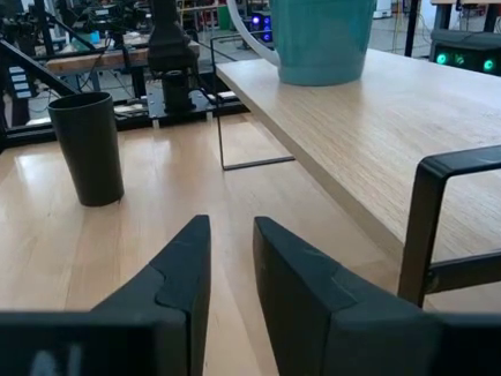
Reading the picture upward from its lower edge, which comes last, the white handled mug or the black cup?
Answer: The white handled mug.
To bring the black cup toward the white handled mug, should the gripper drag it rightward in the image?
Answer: Yes.
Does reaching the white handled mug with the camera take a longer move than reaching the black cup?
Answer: No.
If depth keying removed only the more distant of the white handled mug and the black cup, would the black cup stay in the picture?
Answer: No.
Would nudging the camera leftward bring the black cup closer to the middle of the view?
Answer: Yes.
